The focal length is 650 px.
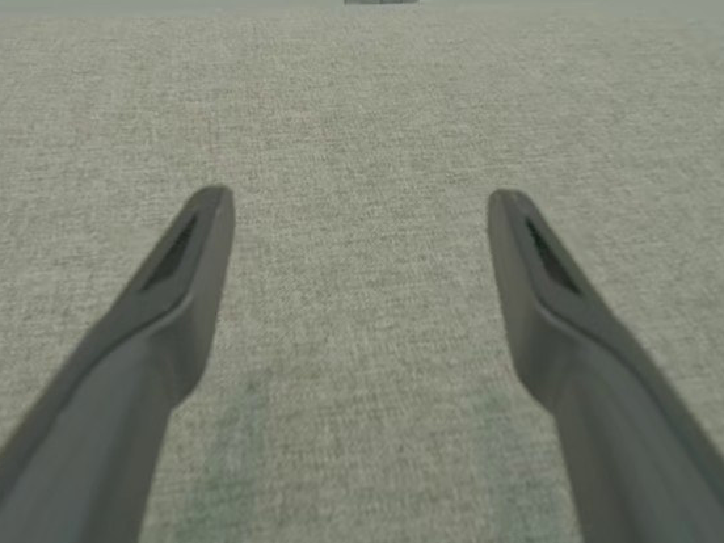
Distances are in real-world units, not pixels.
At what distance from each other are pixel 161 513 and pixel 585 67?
213mm

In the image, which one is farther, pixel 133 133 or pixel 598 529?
pixel 133 133

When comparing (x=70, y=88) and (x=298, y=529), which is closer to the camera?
(x=298, y=529)

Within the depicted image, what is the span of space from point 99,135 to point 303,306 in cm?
9.2

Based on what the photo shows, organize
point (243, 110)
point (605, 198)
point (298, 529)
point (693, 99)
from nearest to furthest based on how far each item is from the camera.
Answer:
point (298, 529), point (605, 198), point (243, 110), point (693, 99)

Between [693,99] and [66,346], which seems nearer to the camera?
[66,346]

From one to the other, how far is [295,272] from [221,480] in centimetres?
5.1

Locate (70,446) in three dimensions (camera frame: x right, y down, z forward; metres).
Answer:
(-0.030, 0.018, 0.067)

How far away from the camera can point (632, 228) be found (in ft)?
0.563

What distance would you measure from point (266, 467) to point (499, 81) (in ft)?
0.541

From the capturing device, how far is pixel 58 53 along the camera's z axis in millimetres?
231

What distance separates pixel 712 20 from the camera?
11.52 inches

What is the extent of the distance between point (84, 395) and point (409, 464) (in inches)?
2.66

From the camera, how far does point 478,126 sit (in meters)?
0.203

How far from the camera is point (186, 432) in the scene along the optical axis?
12.3 cm

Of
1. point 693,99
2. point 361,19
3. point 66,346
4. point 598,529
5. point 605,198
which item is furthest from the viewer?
point 361,19

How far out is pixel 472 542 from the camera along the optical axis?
0.374ft

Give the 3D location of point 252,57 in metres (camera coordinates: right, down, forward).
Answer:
(-0.042, -0.082, 0.235)

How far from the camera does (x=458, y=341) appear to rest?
0.142 metres

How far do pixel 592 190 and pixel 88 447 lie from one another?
15.3 cm

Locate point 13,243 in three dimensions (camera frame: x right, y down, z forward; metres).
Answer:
(-0.084, -0.007, 0.152)

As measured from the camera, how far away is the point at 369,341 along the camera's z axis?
0.458ft

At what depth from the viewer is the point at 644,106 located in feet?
0.723
